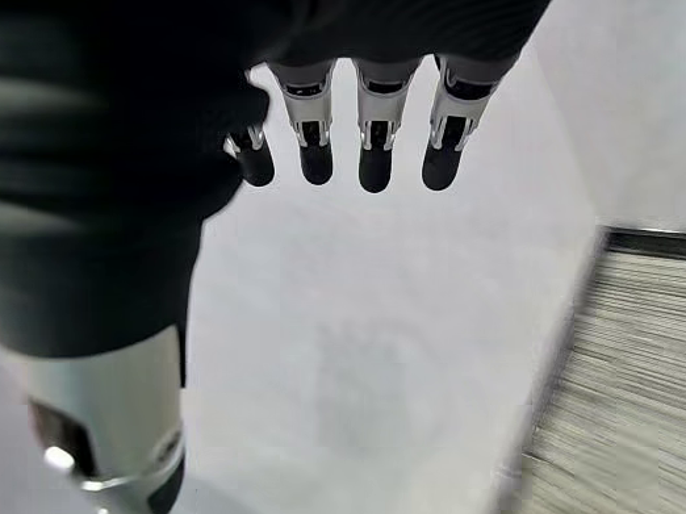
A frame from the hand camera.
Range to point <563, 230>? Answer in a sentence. Its depth is about 61.3 cm.
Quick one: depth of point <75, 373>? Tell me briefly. Estimated at 5.9 cm.
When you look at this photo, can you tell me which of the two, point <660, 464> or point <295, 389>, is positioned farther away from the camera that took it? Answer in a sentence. Point <660, 464>, it's more distant.
